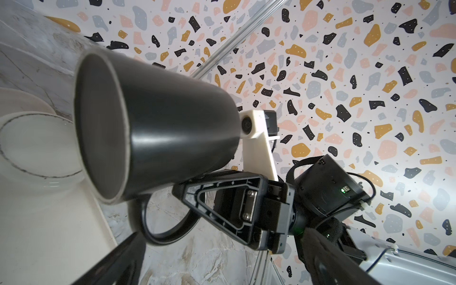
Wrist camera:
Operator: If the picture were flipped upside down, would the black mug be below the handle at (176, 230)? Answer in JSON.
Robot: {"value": "yes"}
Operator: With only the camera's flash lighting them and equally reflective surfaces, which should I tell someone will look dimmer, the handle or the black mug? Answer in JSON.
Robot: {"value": "the handle"}
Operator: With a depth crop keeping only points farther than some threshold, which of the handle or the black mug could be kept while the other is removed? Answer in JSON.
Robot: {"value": "the handle"}
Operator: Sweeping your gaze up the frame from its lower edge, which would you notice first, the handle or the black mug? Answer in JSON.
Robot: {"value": "the handle"}
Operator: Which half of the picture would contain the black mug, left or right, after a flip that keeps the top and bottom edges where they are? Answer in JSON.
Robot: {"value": "right"}
